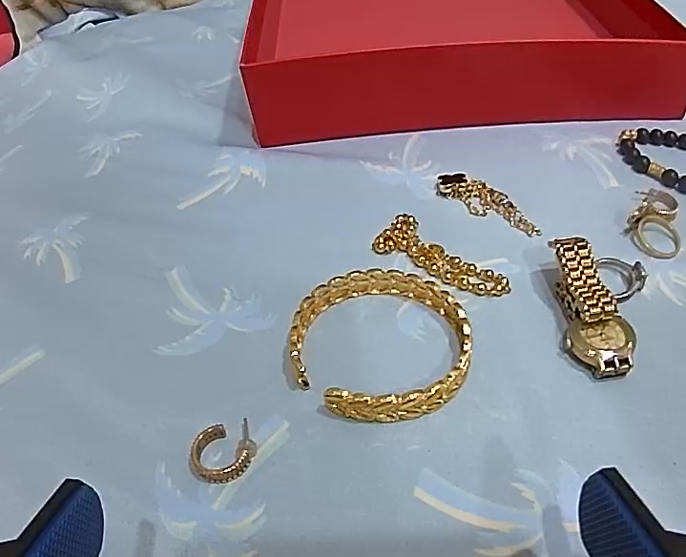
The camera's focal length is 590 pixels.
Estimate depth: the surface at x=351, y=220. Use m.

around 0.238 metres

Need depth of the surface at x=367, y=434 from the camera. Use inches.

around 6.3 inches

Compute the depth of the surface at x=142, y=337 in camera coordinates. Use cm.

around 19.8 centimetres

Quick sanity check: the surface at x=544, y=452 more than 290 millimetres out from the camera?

nope

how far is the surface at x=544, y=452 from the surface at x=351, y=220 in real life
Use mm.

around 125 millimetres

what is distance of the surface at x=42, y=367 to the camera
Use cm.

around 19.1 centimetres

